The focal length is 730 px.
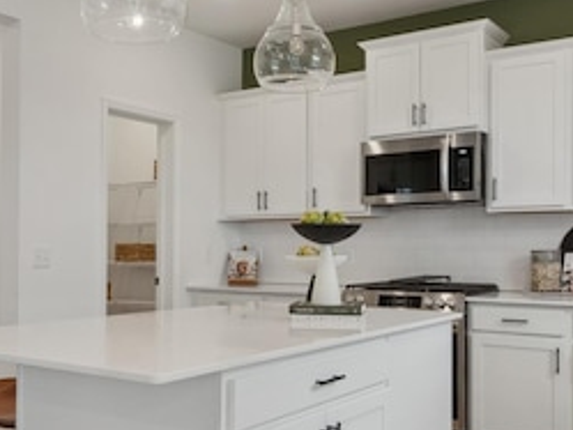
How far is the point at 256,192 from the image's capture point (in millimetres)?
5369

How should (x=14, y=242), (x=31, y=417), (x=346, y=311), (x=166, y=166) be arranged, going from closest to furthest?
(x=31, y=417) → (x=346, y=311) → (x=14, y=242) → (x=166, y=166)

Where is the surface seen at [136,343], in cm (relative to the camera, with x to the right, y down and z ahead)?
(-42, 36, 199)

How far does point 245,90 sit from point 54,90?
1.66 metres

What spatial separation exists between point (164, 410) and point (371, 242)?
11.4 ft

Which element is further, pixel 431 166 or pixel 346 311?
pixel 431 166

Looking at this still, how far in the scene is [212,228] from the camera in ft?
18.1

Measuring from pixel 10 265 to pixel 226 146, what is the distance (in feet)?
6.74

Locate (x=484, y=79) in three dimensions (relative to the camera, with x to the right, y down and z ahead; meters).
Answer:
(1.15, -0.79, 4.34)

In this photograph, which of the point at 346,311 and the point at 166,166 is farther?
the point at 166,166

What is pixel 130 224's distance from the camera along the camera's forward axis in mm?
6723

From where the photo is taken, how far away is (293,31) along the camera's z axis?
281cm

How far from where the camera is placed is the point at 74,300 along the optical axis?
14.2ft

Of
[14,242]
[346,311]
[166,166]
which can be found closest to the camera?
[346,311]

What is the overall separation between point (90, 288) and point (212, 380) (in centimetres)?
289

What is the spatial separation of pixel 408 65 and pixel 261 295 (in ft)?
5.99

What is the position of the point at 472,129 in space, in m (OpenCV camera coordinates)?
(1.09, -0.49, 4.34)

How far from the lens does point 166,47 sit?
5.11m

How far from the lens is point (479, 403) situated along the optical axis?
3993mm

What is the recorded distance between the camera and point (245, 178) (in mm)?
5438

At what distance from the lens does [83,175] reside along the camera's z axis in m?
4.41

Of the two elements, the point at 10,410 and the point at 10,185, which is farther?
the point at 10,185

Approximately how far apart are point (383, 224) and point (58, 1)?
2.53 m
